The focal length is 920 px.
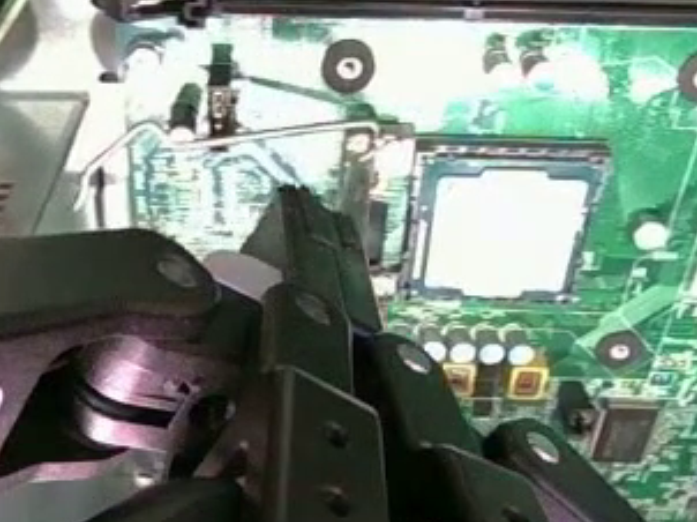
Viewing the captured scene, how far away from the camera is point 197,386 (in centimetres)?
11.2

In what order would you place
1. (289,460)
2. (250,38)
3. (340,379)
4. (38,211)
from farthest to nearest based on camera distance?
(250,38)
(38,211)
(340,379)
(289,460)

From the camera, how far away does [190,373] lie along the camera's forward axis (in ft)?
0.363

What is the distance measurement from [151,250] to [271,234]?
0.041m

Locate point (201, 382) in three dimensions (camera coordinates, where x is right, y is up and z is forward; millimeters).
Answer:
(-18, -15, 112)

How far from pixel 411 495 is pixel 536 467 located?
2.1cm

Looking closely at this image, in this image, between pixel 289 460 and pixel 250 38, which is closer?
pixel 289 460

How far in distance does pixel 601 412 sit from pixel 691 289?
4.3 cm

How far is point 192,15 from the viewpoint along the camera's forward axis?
17.5 centimetres

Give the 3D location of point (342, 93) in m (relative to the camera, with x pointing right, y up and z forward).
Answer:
(-0.002, 0.036, 0.202)

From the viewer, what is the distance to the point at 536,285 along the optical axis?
0.745ft

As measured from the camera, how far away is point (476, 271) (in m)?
0.223

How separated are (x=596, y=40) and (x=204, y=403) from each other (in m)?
0.127

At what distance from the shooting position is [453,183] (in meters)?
0.210

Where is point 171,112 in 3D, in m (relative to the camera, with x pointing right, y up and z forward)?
(-0.039, 0.033, 0.200)

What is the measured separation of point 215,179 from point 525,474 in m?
0.119

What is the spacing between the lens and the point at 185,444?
0.110 metres

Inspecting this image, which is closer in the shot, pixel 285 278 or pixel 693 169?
pixel 285 278

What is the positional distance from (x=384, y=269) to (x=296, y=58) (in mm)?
57

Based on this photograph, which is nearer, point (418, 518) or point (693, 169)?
point (418, 518)

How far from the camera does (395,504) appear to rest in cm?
10.6

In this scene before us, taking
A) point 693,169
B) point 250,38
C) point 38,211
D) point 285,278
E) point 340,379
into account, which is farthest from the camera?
point 693,169

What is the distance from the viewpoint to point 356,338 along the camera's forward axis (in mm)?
129
